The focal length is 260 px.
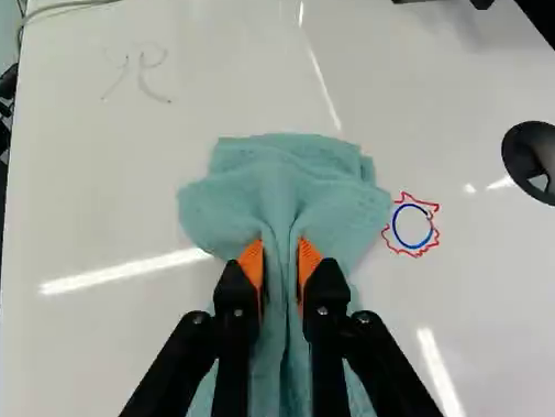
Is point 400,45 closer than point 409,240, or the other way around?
point 409,240

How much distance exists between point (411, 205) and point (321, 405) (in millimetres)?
191

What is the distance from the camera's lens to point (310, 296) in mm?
133

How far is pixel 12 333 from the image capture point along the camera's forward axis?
0.661 feet

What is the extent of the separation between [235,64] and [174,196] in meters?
0.161

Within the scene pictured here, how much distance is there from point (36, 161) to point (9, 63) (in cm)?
168.0

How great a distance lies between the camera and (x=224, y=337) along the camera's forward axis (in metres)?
0.115

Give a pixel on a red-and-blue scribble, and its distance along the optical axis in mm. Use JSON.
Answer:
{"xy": [414, 245], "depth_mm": 222}

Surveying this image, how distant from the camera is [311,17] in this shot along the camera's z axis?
308 mm

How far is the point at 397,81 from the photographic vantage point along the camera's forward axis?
0.907 feet

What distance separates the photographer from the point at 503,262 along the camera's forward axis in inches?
8.57

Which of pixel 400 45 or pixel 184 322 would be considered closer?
pixel 184 322

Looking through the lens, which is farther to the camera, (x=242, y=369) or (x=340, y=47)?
(x=340, y=47)

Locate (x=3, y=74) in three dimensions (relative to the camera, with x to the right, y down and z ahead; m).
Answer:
(-1.311, -0.643, 1.209)

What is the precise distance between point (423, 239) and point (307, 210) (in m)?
0.107

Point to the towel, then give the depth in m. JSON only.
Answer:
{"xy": [284, 179], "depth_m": 0.212}

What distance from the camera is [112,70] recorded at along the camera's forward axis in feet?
0.930

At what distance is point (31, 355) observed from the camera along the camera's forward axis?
196 millimetres

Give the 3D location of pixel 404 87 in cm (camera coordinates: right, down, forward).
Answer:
(13.4, -12.7, 27.4)
